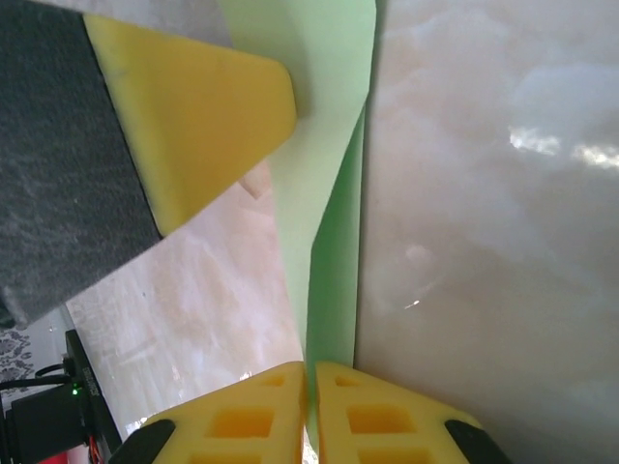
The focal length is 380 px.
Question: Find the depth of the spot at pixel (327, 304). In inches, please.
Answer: 3.6 in

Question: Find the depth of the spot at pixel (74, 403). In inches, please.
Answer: 14.3 in

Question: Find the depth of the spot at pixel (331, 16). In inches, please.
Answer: 3.1 in

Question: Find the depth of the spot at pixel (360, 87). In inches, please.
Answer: 3.0 in

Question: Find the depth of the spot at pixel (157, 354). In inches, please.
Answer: 8.0 in

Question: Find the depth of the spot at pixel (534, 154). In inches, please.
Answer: 2.1 in

